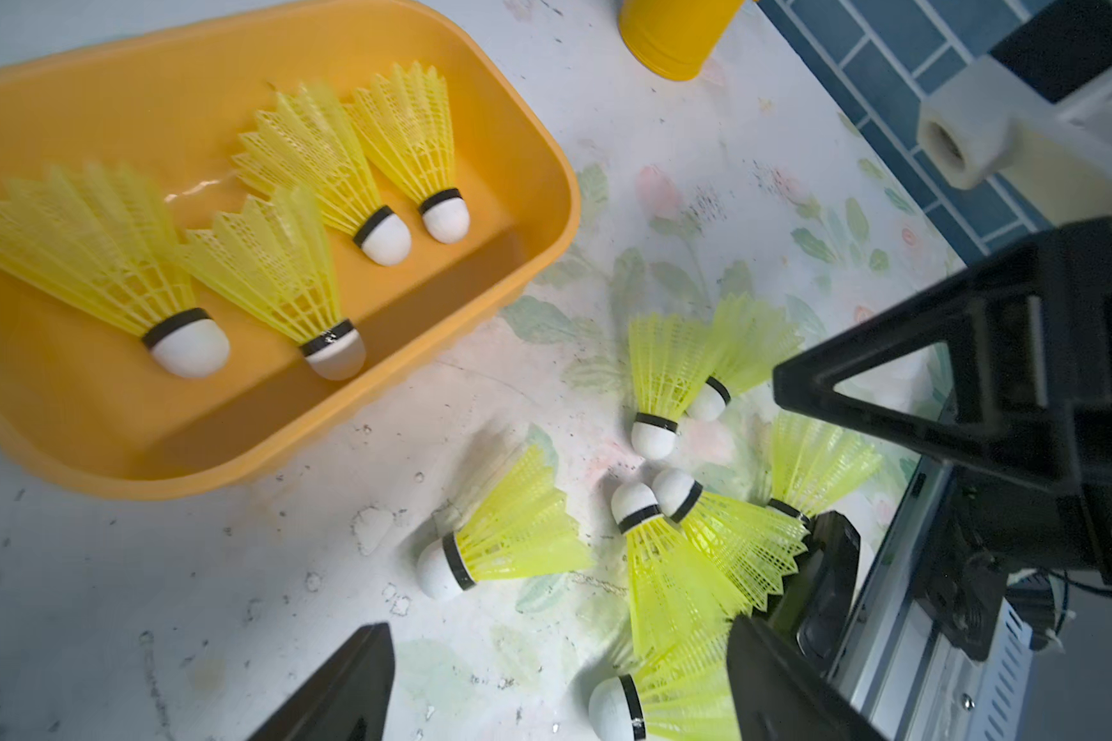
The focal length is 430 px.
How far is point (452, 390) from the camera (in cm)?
24.2
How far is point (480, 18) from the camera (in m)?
0.333
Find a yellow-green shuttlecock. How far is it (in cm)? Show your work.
Position in the image: (516, 540)
Edge pixels: (417, 567), (564, 504)
Span in pixels = sqrt((564 - 417)^2 + (567 - 504)^2) = 160 px
Actual span ≈ 7.3 cm
Distance = focal length * actual span / span in pixels = 430 * 7.3 / 160 = 19.6 cm
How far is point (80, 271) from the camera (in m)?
0.166
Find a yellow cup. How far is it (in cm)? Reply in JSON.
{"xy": [677, 10], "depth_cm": 34.7}
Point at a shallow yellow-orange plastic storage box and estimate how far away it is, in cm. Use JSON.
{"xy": [119, 430], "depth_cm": 18.4}
